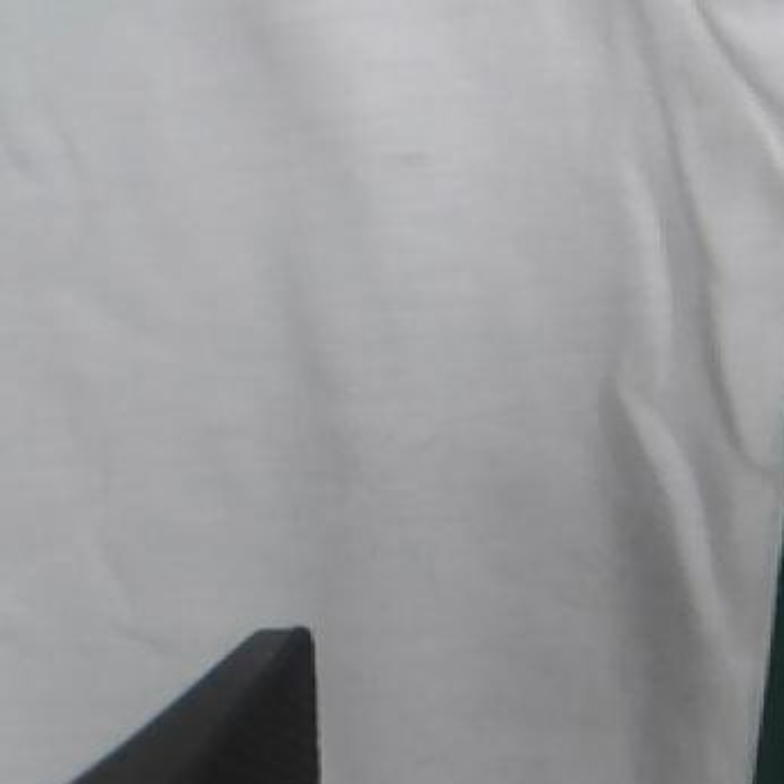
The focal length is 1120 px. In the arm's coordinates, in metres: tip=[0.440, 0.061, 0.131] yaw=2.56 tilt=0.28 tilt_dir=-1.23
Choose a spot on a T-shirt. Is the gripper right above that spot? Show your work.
T-shirt: at (334, 279)
Spot straight below the gripper: (621, 572)
Offset right in the picture ≈ -0.046 m
Offset up in the picture ≈ 0.043 m
Picture right, in the arm's axes = (cos(yaw), sin(yaw)) = (cos(2.56), sin(2.56)) = (-0.836, 0.549)
Picture up, in the arm's axes = (-sin(yaw), cos(yaw)) = (-0.549, -0.836)
Move = offset right × picture right + offset up × picture up = -0.046 × (-0.836, 0.549) + 0.043 × (-0.549, -0.836) = (0.015, -0.061) m
Target = tip + move = (0.440, 0.061) + (0.015, -0.061) = (0.455, 0.000) m
Length of the move = √(0.015² + (-0.061)²) = 0.063 m
Lined up (within 0.02 m)? 0.063 ≥ 0.02, so no
